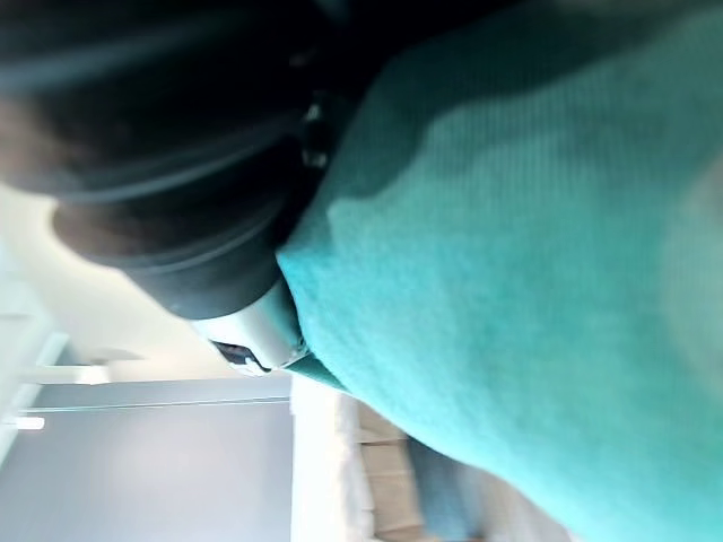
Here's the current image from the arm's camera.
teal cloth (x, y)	[531, 282]
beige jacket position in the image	Not in view
